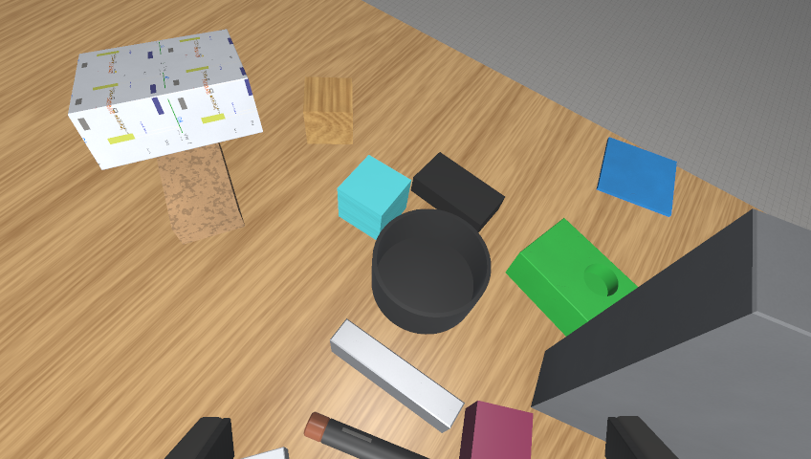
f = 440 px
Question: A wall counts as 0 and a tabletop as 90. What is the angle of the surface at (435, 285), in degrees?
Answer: 90

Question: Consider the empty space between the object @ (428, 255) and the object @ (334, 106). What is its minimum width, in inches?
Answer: 4.1

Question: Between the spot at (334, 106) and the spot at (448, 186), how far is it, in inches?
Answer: 4.5

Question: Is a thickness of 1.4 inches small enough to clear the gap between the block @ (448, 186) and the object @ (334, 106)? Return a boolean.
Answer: true

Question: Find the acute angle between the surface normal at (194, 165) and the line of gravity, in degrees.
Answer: 0

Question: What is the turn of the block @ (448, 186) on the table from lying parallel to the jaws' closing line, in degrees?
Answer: 39

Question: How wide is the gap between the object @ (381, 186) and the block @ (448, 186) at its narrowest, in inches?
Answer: 0.6

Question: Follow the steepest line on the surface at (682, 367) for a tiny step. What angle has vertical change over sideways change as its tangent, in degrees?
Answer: 90

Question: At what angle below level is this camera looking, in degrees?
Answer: 60

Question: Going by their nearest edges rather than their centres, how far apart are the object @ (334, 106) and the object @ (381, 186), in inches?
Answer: 1.8

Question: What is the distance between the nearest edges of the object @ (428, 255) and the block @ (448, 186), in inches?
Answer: 0.7

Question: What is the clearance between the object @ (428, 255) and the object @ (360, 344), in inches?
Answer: 0.9

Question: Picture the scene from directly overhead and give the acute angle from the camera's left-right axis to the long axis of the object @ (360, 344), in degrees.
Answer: 34

